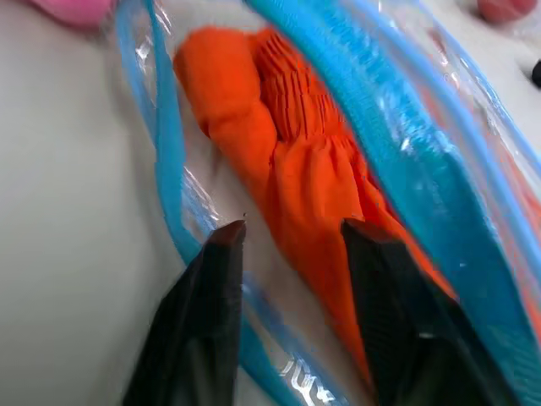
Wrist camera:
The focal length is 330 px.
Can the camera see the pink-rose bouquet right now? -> no
Quick one: depth of the cloth at (x=292, y=161)? I need it in centimetres. Roughly is fine. Write "absent" for anything that's not in the picture. -> about 11 centimetres
